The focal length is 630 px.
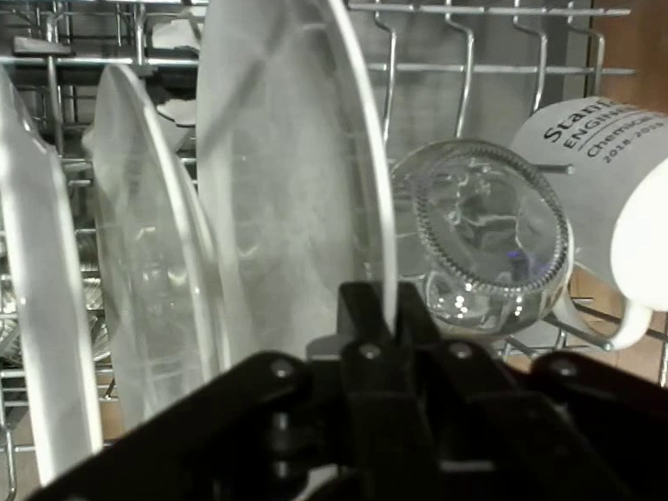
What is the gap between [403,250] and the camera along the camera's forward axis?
22.3 cm

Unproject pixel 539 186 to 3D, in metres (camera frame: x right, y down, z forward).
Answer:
(0.075, -0.023, 0.243)

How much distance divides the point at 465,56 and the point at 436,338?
0.790ft

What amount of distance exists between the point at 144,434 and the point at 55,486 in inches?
0.65

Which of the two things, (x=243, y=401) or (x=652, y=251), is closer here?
(x=243, y=401)

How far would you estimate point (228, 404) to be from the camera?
10.8 cm

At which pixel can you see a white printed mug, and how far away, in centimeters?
(644, 188), 27.4 centimeters

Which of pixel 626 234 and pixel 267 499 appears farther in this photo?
pixel 626 234

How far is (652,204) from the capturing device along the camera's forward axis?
27.7 centimetres

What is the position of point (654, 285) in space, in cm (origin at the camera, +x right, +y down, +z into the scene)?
(13.9, 1.6, 29.2)

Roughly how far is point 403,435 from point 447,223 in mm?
136

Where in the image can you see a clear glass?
(481, 233)

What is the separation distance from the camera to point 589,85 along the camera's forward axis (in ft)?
1.19

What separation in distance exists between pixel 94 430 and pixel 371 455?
13.4 cm

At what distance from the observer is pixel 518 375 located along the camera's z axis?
0.13 meters

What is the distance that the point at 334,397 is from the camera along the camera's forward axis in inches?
4.75

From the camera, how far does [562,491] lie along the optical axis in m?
0.08

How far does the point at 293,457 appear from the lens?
0.397 ft

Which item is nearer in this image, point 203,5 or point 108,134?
point 108,134

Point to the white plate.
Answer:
(282, 154)
